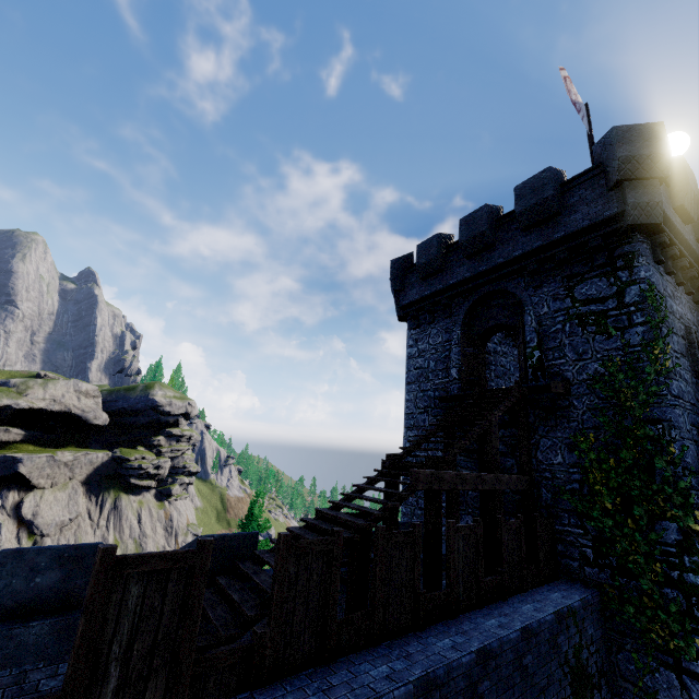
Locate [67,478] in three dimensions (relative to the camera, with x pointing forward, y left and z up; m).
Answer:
(62.03, 50.11, -22.97)

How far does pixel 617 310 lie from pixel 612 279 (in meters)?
1.05

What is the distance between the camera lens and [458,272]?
600 inches

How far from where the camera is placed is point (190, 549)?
4105 millimetres

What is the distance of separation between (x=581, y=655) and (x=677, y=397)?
6.66 m

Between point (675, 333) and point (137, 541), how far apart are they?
280 ft

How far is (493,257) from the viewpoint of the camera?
13.9 meters

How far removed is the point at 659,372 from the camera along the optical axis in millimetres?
9242

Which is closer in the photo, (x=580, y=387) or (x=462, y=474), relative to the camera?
(x=462, y=474)

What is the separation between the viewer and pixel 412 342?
56.9 feet

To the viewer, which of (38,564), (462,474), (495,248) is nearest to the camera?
(38,564)

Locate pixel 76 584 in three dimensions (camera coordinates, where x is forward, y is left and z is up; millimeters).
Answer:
(5852, 4562, -3941)

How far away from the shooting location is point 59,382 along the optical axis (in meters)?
64.8

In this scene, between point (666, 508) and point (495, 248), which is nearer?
point (666, 508)

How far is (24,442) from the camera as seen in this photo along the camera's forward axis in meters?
59.8

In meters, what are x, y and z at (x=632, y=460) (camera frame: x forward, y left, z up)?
(9.12, -7.39, -2.89)

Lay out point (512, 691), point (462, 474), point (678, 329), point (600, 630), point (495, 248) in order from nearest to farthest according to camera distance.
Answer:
point (512, 691)
point (462, 474)
point (600, 630)
point (678, 329)
point (495, 248)

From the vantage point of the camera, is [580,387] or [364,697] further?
[580,387]

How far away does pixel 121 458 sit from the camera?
229 feet

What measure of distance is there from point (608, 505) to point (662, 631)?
2.68 metres

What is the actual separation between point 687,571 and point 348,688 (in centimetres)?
852

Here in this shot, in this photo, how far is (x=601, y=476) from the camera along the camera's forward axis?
957cm

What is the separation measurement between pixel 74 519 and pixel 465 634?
77.6 metres
